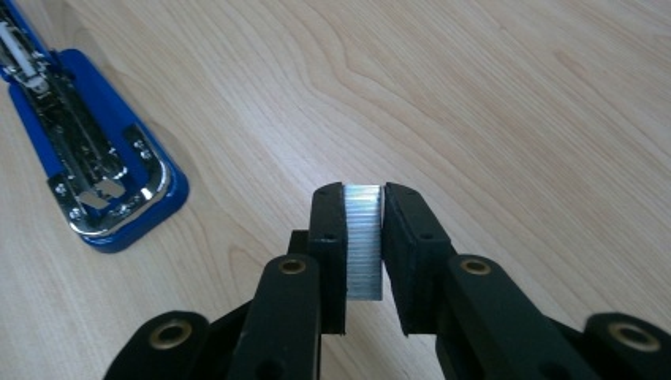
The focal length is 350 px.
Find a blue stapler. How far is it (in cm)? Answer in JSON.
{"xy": [117, 182], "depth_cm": 16.0}
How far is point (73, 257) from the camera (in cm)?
17.6
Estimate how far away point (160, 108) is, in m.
0.207
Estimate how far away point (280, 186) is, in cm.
18.5
